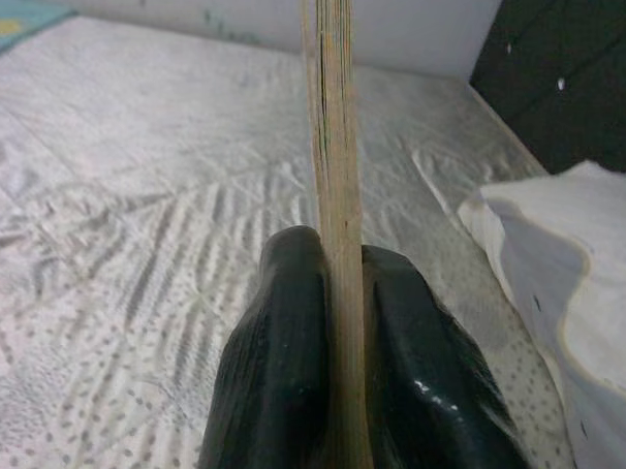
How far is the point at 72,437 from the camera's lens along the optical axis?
36.5cm

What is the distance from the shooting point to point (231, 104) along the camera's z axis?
2.984 feet

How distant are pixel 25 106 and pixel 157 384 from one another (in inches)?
24.92

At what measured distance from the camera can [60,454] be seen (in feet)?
1.162

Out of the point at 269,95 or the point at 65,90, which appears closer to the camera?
the point at 65,90

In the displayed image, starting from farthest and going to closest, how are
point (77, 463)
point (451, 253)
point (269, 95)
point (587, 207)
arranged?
point (269, 95) > point (451, 253) > point (587, 207) > point (77, 463)

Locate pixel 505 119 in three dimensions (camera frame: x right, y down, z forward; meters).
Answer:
(0.509, -0.304, 1.106)

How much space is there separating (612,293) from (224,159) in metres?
0.592

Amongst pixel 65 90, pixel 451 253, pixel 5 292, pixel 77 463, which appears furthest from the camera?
pixel 65 90

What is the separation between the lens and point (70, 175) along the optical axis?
632 mm

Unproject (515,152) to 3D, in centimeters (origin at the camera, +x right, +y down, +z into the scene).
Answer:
(48.0, -19.4, 99.2)

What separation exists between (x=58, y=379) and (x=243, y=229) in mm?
292

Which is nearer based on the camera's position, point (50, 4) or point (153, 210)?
point (153, 210)

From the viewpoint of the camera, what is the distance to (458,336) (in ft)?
0.211

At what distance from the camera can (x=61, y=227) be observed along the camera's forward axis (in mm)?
548

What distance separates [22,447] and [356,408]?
1.336 feet

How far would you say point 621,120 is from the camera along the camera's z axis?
0.776 meters

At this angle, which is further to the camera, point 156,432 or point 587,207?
point 587,207

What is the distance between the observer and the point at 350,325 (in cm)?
7.3

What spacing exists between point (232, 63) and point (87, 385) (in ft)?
3.004

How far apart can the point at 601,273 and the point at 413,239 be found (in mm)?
261

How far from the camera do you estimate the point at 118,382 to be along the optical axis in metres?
0.408

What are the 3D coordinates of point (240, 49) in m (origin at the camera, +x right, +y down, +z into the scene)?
(-0.208, -0.530, 1.191)
